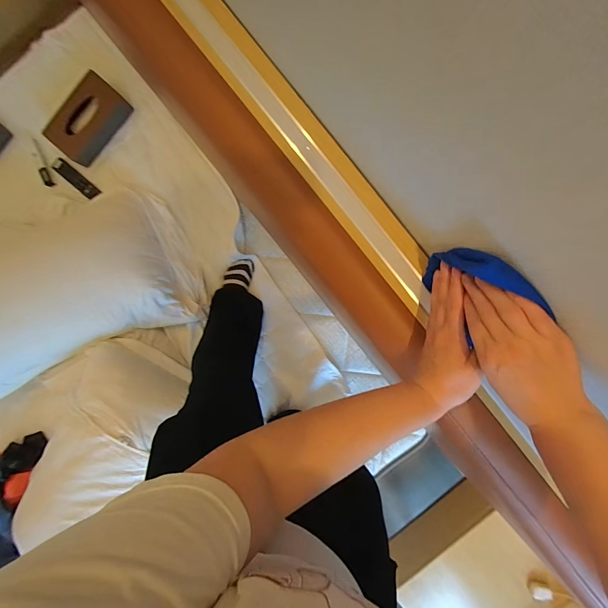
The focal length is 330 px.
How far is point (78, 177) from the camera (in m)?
1.127
